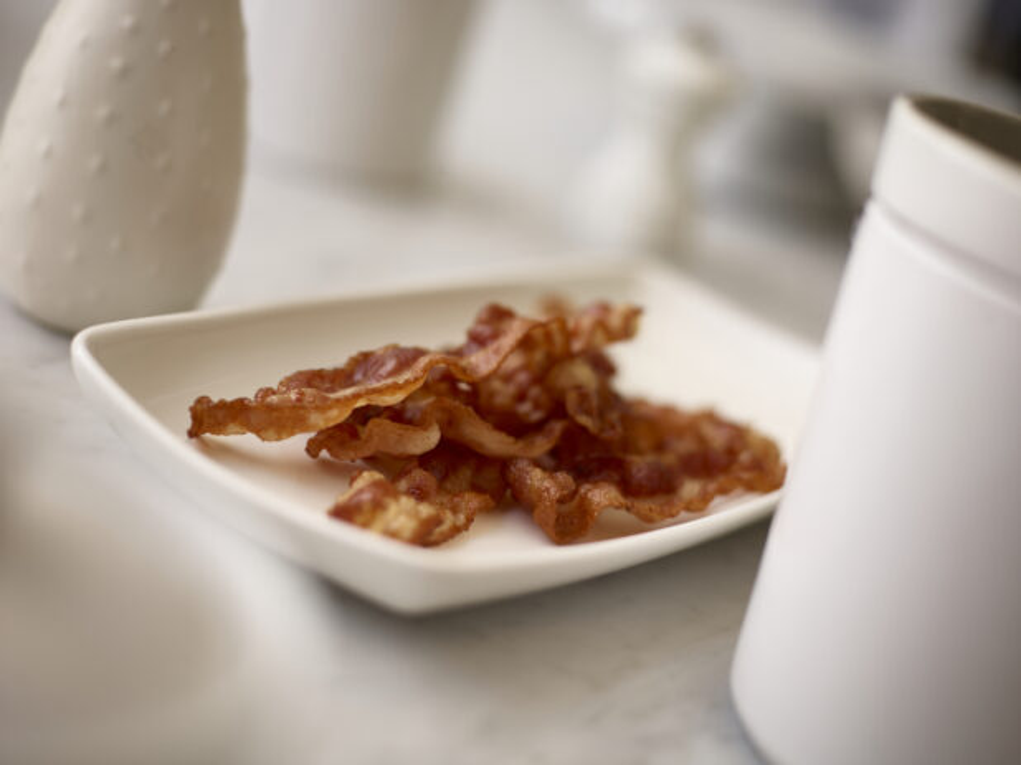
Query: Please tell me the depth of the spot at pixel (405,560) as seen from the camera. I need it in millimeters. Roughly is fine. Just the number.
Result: 420
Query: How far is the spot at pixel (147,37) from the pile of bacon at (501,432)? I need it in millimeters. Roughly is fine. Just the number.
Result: 167
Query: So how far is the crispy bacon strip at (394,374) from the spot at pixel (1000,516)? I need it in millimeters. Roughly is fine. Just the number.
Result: 203
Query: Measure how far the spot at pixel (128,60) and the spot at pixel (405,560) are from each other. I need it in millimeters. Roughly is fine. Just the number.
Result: 199
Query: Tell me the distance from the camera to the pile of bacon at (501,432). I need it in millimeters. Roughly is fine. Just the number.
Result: 516
